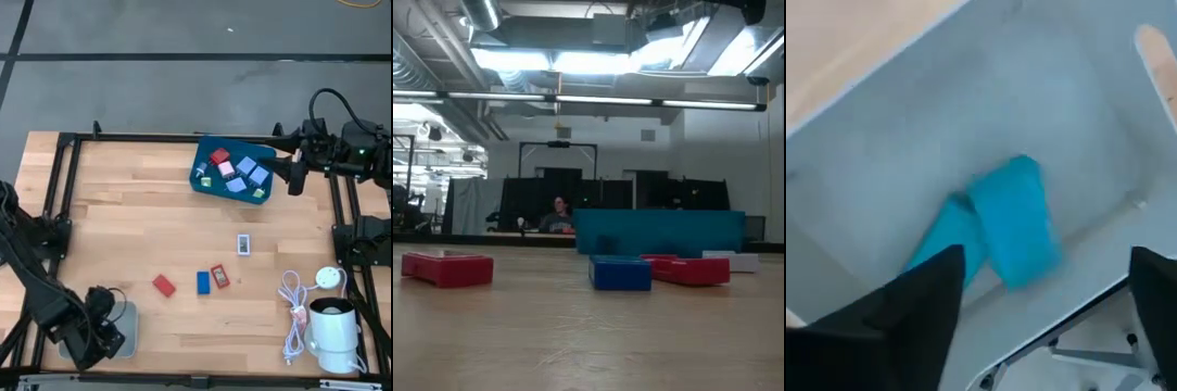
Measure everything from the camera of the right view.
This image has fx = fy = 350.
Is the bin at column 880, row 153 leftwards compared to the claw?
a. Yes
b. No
a.
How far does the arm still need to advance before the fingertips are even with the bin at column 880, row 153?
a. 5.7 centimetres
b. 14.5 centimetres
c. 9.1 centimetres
c.
